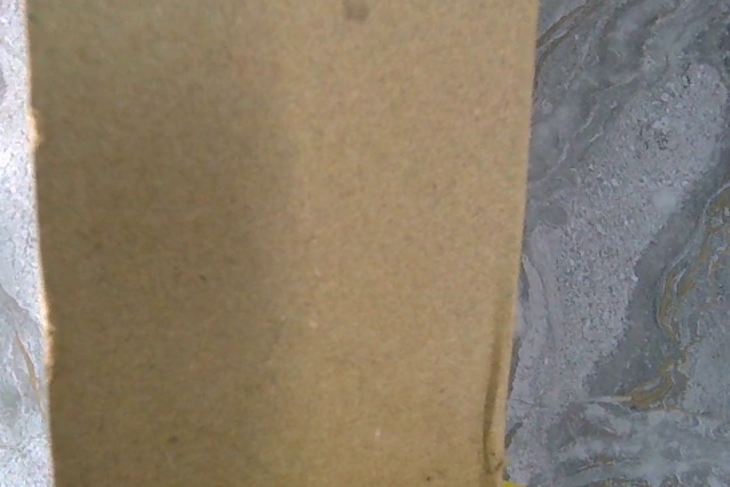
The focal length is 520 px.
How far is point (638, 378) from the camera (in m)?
0.254
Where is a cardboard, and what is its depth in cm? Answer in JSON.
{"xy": [280, 166], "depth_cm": 5.5}
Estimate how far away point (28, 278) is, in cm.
23.1
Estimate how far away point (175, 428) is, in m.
0.056
